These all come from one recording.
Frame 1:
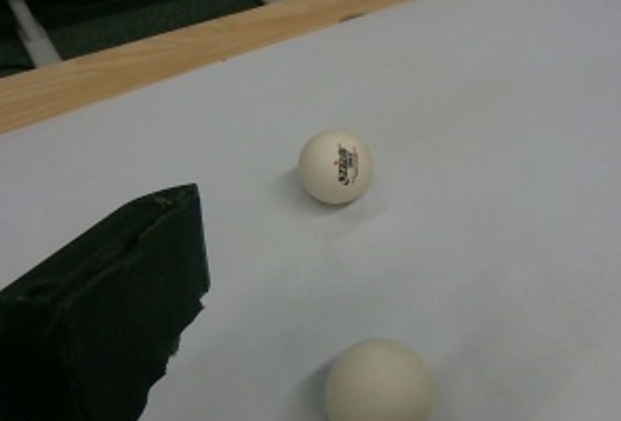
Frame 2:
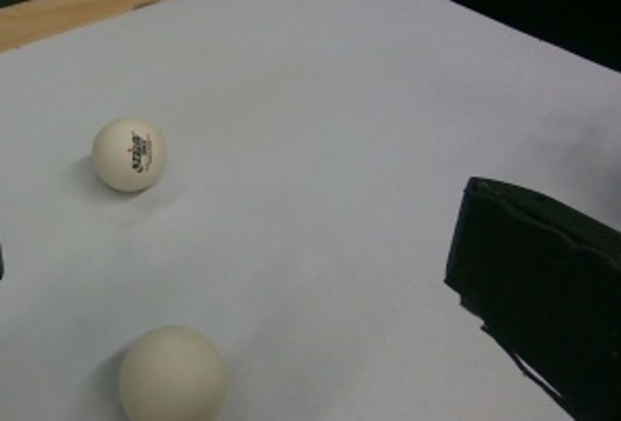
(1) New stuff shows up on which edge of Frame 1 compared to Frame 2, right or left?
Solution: Left.
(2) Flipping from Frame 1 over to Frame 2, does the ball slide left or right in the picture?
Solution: Left.
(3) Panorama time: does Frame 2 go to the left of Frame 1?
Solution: No.
